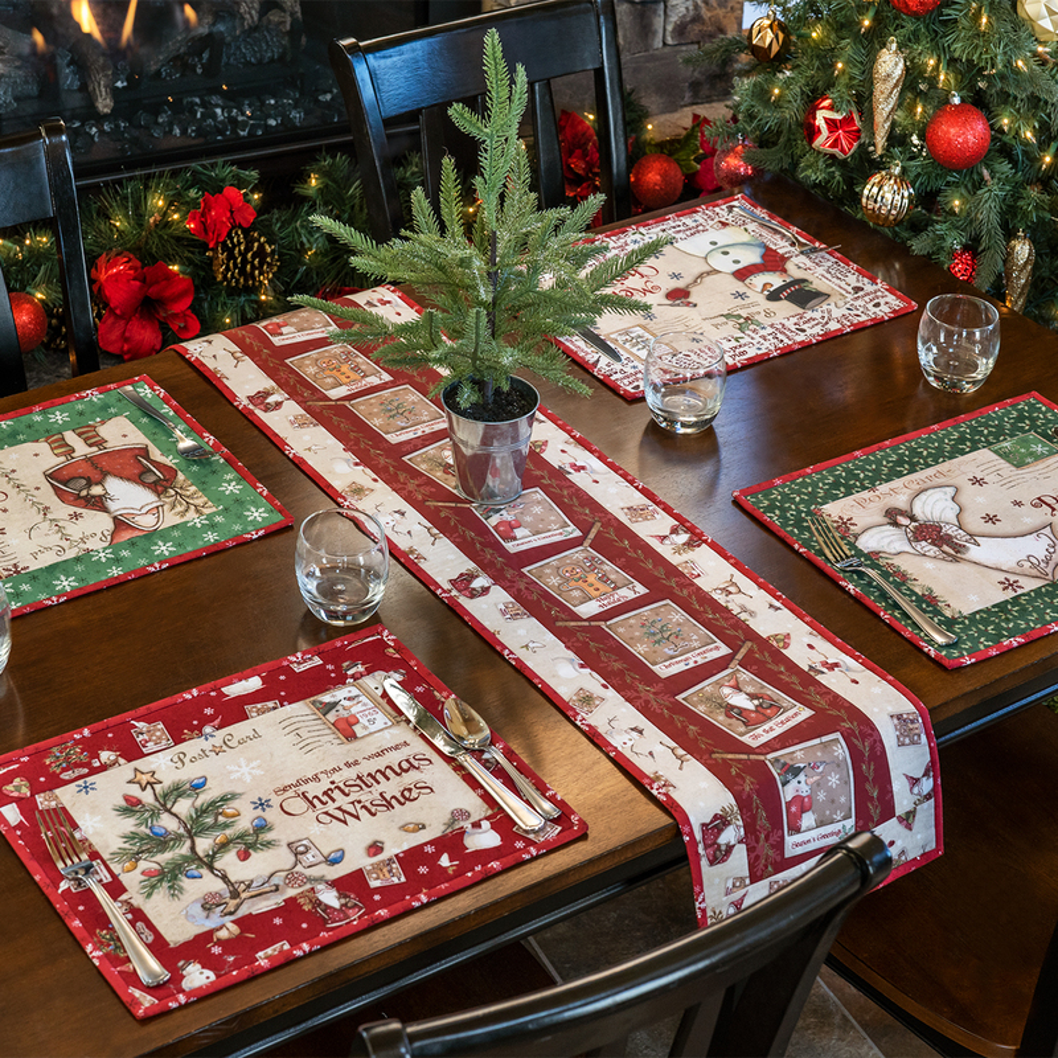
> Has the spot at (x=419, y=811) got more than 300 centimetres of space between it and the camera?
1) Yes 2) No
2
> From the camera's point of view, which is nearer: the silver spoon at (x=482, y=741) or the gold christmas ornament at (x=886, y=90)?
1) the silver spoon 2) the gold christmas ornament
1
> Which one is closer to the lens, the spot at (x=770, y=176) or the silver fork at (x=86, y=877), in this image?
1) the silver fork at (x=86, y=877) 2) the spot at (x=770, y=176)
1
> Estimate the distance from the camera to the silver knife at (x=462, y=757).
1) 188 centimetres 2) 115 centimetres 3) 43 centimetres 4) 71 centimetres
1
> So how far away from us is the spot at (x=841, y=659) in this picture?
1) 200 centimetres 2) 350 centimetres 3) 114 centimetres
1
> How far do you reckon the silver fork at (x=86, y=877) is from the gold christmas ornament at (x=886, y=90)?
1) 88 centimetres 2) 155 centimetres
2
